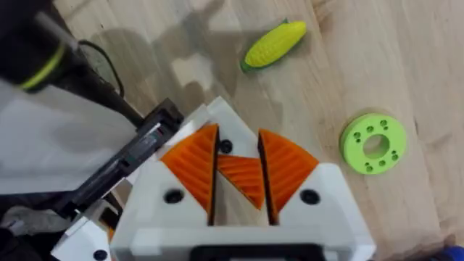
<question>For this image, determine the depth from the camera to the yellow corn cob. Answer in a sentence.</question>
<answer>It's roughly 31.5 centimetres from the lens.</answer>
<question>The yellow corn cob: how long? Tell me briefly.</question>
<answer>9.3 centimetres or so.</answer>
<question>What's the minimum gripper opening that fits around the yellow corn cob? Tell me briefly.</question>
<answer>Close to 3.4 centimetres.</answer>
